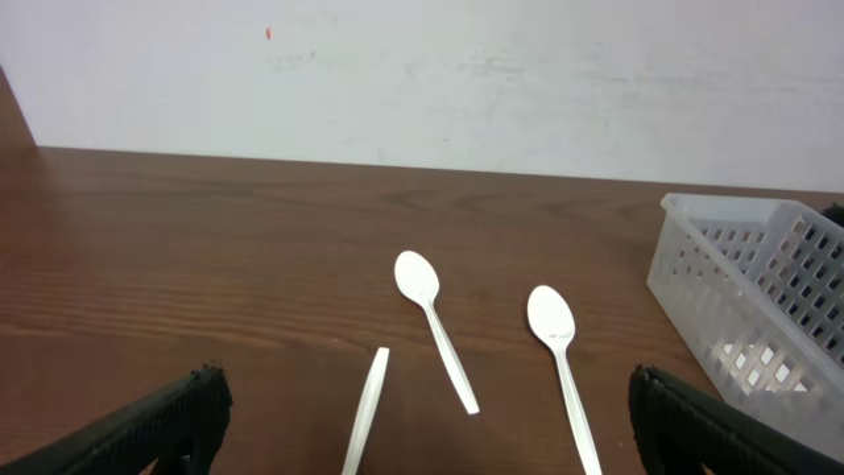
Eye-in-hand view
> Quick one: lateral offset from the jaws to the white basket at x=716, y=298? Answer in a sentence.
Measured left/right from the fingertips, the white basket at x=716, y=298 sits 8.2 inches to the right.
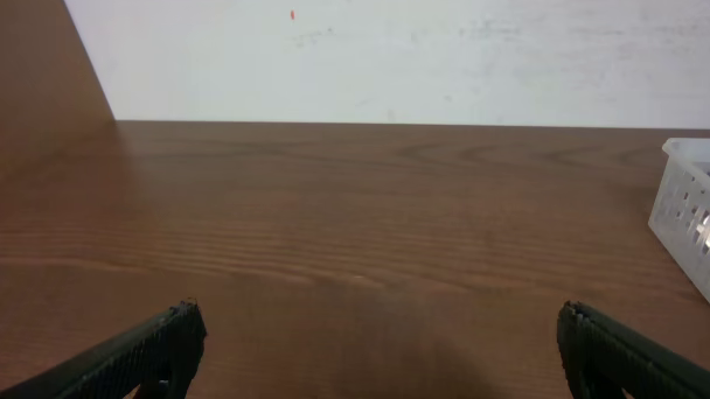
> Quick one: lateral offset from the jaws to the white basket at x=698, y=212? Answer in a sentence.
Measured left/right from the fingertips, the white basket at x=698, y=212 sits 10.1 inches to the right.
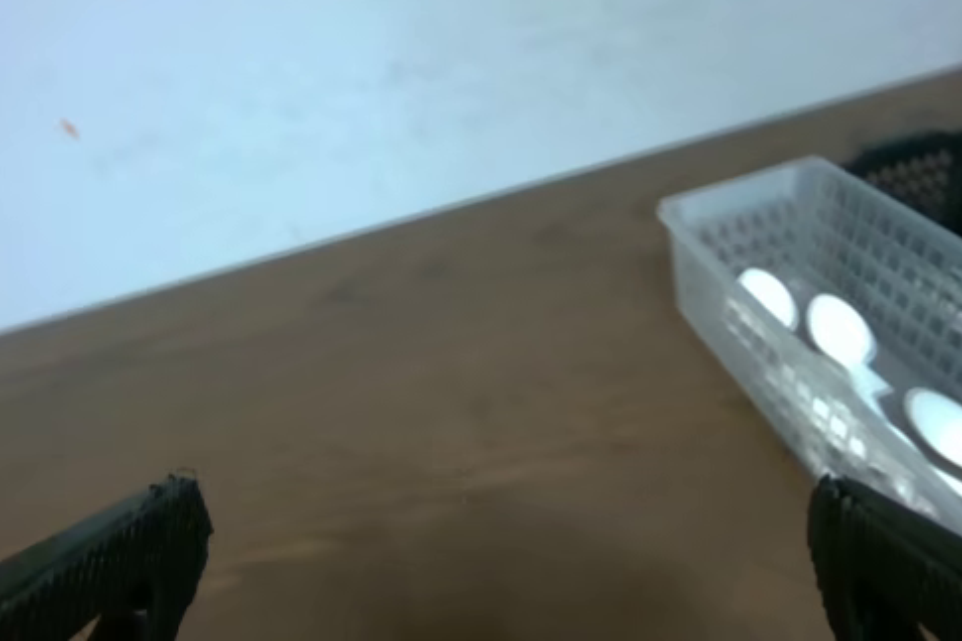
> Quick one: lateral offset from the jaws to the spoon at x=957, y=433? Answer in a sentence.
Measured left/right from the fingertips, the spoon at x=957, y=433 sits 9.9 inches to the right.
